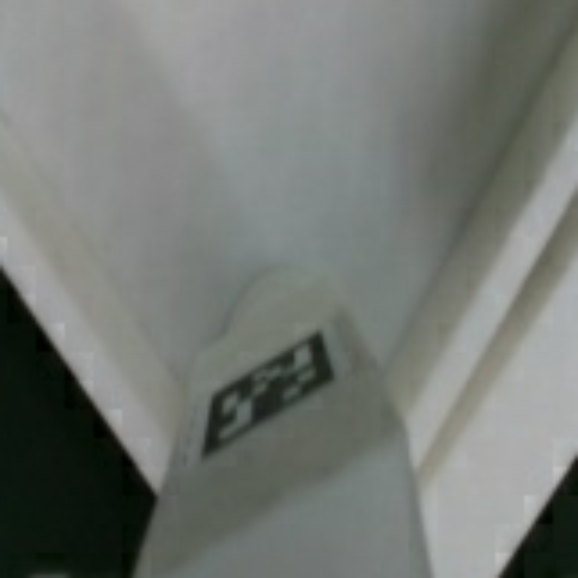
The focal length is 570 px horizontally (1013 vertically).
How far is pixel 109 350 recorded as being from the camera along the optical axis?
0.135m

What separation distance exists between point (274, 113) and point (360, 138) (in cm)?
2.2

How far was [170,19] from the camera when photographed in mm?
141

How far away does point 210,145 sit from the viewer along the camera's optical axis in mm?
144

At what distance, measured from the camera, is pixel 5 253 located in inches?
5.21

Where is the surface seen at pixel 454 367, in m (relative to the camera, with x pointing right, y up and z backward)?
(0.037, -0.010, -0.125)

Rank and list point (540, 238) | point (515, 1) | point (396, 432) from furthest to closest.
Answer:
point (515, 1)
point (540, 238)
point (396, 432)

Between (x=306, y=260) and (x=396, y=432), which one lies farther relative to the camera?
(x=306, y=260)

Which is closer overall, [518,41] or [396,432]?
[396,432]

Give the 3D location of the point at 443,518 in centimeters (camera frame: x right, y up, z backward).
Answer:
(3.5, -2.9, -12.6)

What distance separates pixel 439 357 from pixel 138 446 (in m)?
0.070

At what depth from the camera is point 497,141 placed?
146mm

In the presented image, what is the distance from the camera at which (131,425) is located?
13.1 cm

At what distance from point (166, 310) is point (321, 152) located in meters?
0.046

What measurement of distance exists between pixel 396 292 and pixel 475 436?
0.108 feet

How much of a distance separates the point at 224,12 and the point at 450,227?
0.065 meters

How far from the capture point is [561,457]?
0.408 feet

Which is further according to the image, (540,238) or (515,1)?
(515,1)

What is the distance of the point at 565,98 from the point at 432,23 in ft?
0.108

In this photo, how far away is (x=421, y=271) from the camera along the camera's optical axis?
0.148 m

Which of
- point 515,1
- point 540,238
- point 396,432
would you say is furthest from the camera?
point 515,1

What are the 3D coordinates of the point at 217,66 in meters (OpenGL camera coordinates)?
(-0.018, 0.031, -0.142)

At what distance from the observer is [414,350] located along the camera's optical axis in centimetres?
14.1
